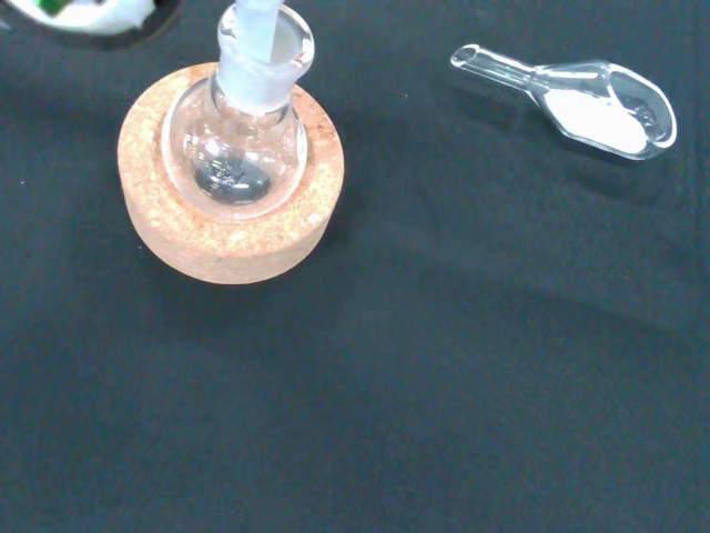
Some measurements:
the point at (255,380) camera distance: 0.243 m
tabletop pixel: (444,388)
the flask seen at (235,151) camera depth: 0.224 m
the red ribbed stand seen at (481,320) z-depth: not found
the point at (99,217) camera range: 0.252 m
